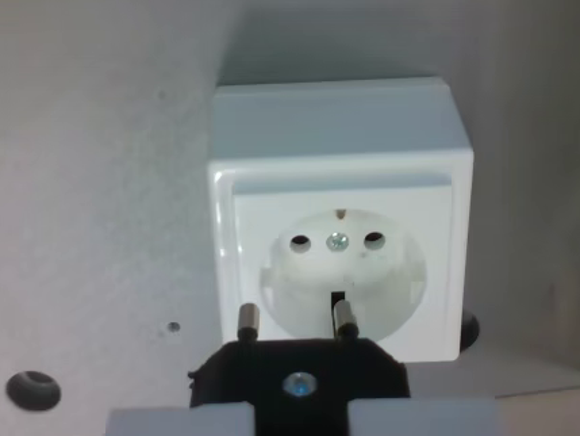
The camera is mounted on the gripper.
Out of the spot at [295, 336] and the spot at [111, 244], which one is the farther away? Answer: spot at [111, 244]
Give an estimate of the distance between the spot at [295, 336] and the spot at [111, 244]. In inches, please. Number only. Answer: 2.9
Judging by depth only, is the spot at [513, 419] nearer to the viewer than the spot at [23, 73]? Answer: Nope
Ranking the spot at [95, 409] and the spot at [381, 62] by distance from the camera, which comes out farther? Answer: spot at [95, 409]
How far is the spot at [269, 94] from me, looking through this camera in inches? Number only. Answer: 8.6
